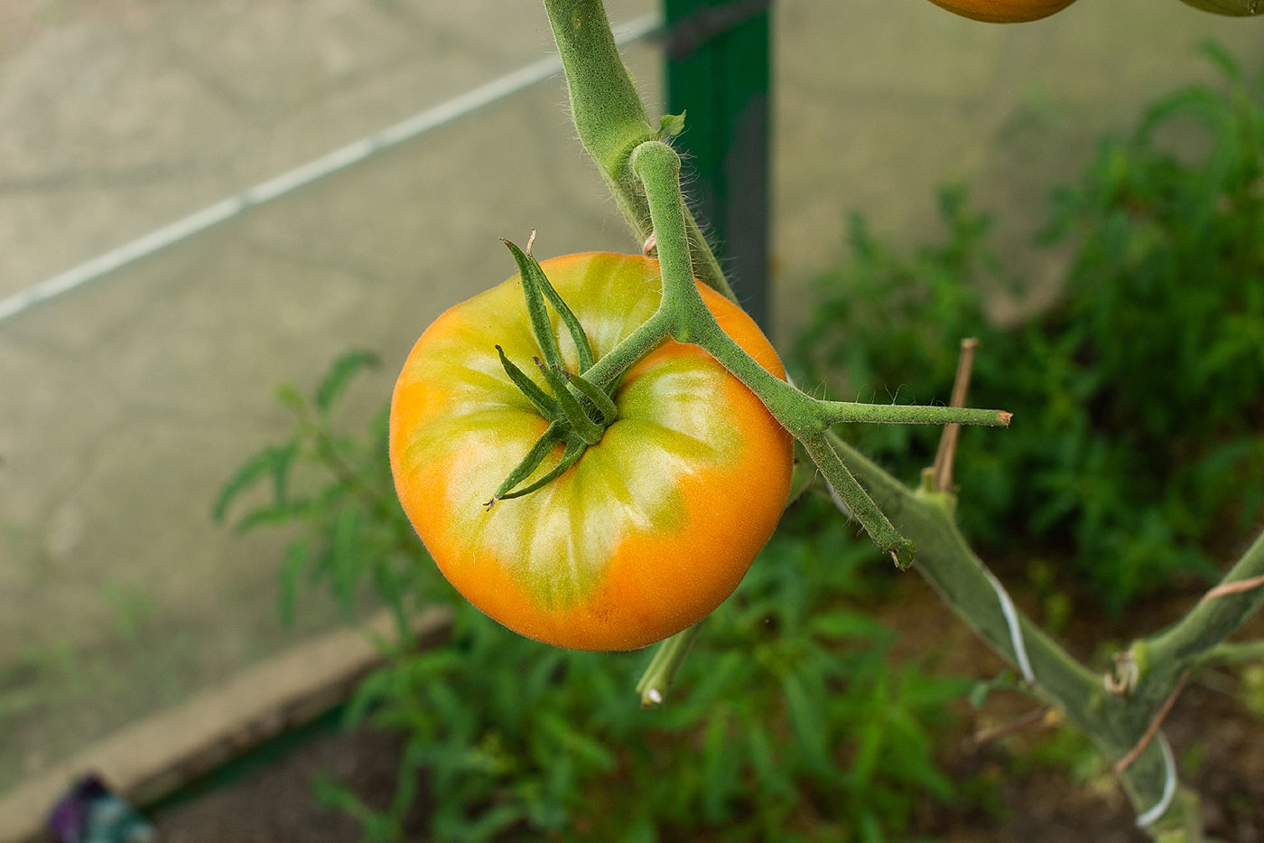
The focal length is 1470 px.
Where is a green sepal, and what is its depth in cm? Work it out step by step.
Position in the image: (541, 315)
Endpoints: (503, 238), (581, 371)
Size in pixels = √((581 − 503)² + (371 − 238)²) = 154 px
Actual size ≈ 3.3 cm
Distance = focal length × actual size ÷ size in pixels = 1470 × 3.3 ÷ 154 = 31.5 cm
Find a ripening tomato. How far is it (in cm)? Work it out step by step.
Position in the image: (622, 485)
Endpoints: (398, 382), (766, 538)
Size in pixels = √((766 − 398)² + (538 − 382)²) = 400 px
Actual size ≈ 9.0 cm
Distance = focal length × actual size ÷ size in pixels = 1470 × 9.0 ÷ 400 = 33.1 cm
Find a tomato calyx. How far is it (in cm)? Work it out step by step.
Position in the image: (571, 388)
Endpoints: (533, 229), (558, 475)
Size in pixels = √((558 − 533)² + (475 − 229)²) = 247 px
Actual size ≈ 5.4 cm
Distance = focal length × actual size ÷ size in pixels = 1470 × 5.4 ÷ 247 = 32.1 cm
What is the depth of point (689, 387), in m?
0.332
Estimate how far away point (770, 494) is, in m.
0.329
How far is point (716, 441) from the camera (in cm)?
32.6
